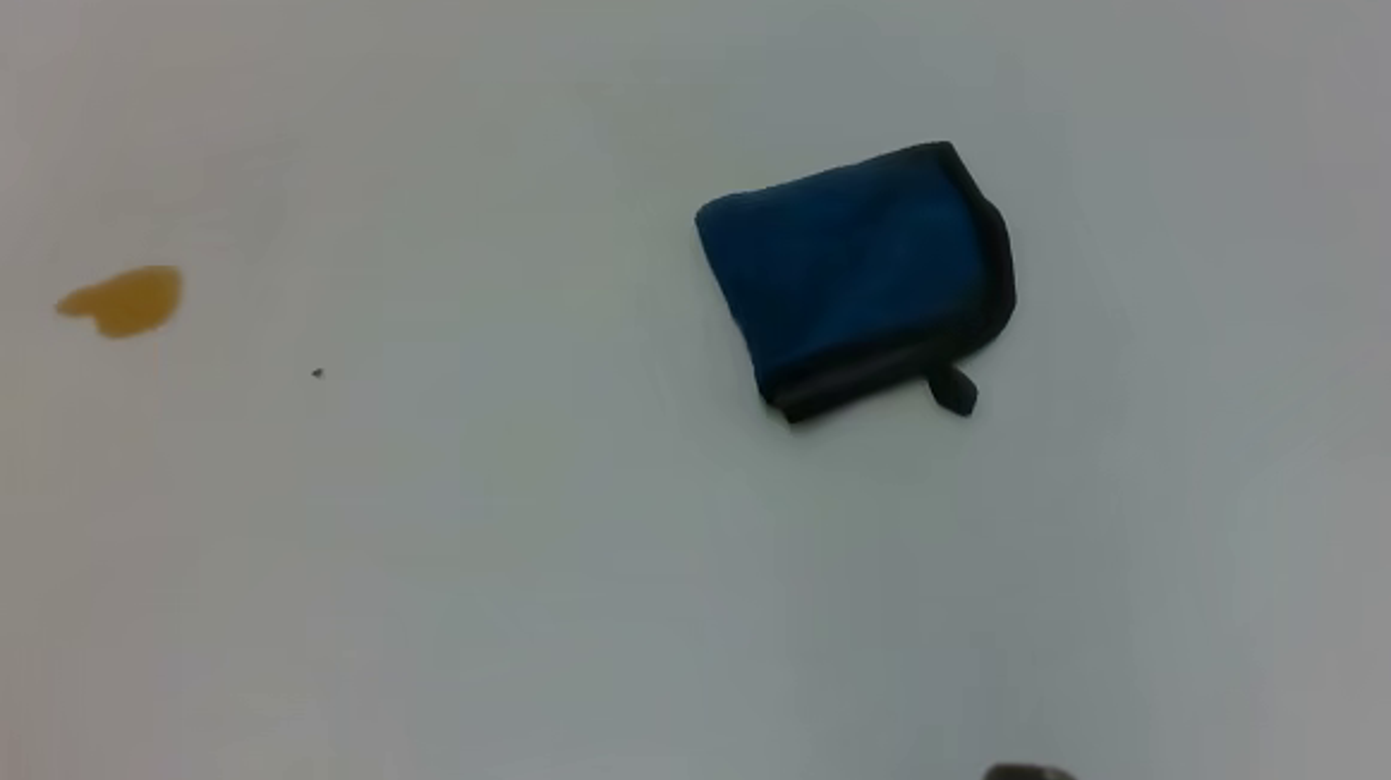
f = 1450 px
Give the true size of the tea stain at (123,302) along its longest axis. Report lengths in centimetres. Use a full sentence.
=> The true length of the tea stain at (123,302), not its pixel size, is 4.4 centimetres.
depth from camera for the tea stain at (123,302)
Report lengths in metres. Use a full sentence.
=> Looking through the camera, the tea stain at (123,302) is about 0.605 metres away.
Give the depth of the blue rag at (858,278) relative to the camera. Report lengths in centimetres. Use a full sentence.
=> Seen from the camera, the blue rag at (858,278) lies at a depth of 57.1 centimetres.
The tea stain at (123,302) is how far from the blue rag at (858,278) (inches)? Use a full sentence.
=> A straight line from the blue rag at (858,278) to the tea stain at (123,302) would be 11.9 inches long.
